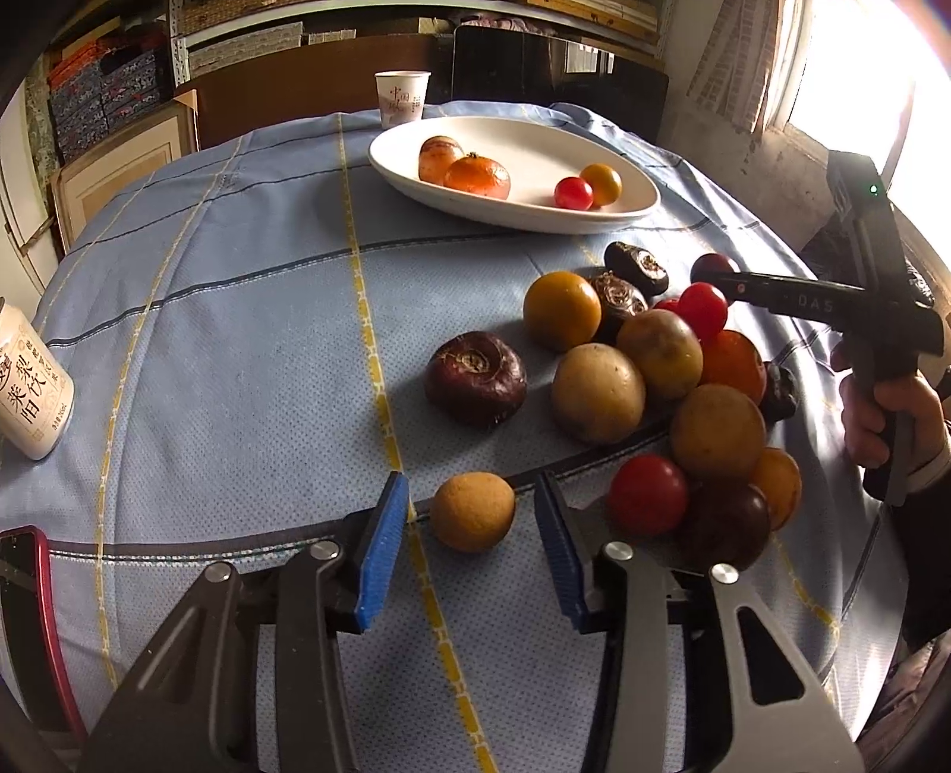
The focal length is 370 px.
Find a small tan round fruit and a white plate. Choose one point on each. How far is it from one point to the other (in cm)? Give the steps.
Small tan round fruit: at (474, 508), depth: about 10.9 cm
White plate: at (536, 154), depth: about 34.1 cm
Difference across the image: about 30.9 cm
Depth difference = 34.1 - 10.9 = 23.2 cm
Total distance = sqrt(difference across the image^2 + depth difference^2) = sqrt(30.9^2 + 23.2^2) = 38.6 cm
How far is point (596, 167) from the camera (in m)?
0.246
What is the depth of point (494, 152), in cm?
33.2
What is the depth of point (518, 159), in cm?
32.8
